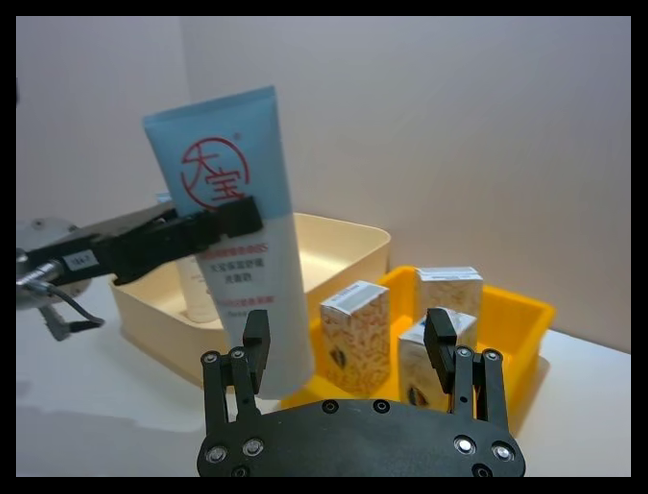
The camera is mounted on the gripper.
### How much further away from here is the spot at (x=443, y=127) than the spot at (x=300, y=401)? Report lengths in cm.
about 17.7 centimetres

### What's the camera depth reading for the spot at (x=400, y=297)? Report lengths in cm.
about 47.9 centimetres

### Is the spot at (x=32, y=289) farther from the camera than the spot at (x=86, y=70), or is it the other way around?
the spot at (x=86, y=70)

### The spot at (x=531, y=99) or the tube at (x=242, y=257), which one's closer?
the tube at (x=242, y=257)

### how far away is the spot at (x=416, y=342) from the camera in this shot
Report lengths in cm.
about 27.4 centimetres

